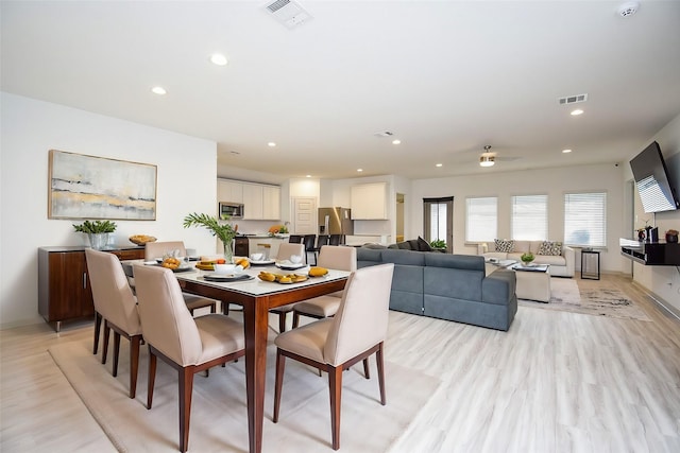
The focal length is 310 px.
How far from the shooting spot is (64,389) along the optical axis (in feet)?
7.16

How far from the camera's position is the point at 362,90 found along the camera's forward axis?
10.4ft

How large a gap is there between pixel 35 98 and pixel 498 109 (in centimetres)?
523

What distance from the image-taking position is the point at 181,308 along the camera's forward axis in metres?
1.60

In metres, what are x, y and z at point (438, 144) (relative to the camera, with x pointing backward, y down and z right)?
(-5.29, -1.41, 1.69)

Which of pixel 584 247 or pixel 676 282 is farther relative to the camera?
pixel 584 247

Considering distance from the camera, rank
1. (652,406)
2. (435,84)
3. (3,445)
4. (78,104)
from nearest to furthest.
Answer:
1. (3,445)
2. (652,406)
3. (435,84)
4. (78,104)

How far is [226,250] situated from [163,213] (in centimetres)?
270

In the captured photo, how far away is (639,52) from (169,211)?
5458mm

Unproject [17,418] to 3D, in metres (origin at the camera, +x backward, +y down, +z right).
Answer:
(-1.86, 1.16, -1.95)

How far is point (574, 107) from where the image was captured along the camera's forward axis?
3539 millimetres

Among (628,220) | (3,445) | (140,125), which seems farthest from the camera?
(628,220)

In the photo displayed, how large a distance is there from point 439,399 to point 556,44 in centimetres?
272

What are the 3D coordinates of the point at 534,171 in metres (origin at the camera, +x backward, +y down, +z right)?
(-7.75, -1.39, 4.92)

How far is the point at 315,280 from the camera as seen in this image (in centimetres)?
200

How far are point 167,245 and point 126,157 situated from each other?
1.73m

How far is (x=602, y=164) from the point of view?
7.03m

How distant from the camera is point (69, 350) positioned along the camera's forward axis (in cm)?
281

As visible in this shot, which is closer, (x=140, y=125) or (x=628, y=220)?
(x=140, y=125)

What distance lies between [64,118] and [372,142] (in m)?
4.09

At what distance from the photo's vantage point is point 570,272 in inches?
254

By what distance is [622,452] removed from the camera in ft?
5.26

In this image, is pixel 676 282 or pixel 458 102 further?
pixel 676 282
